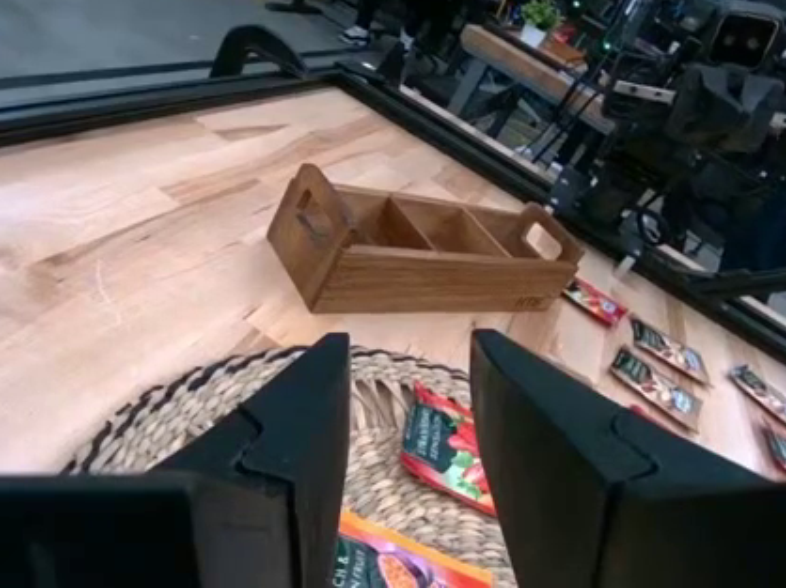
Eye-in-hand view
[request] How far forward is the red strawberry sachet, measured from the fingertips along where the gripper points, in m? Number only.
[reply] 0.159
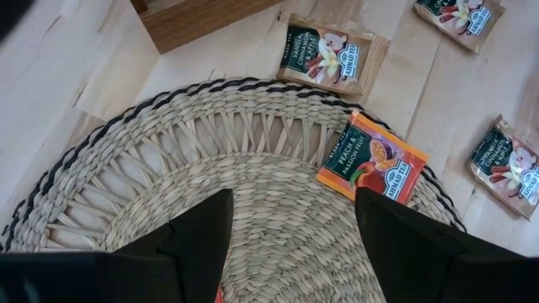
[request] How far forward is the orange sachet at column 373, row 161, measured from the fingertips along where the gripper points, in m? Number only.
[reply] 0.108
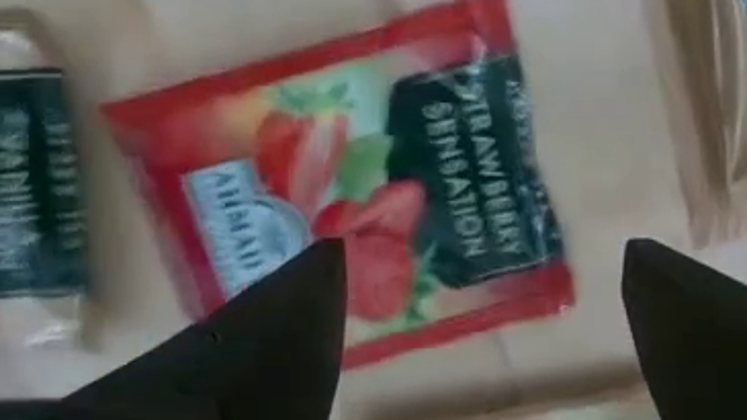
[request] How far forward is the red strawberry sachet at column 355, row 140, measured from the fingertips along where the gripper points, in m? Number only.
[reply] 0.021
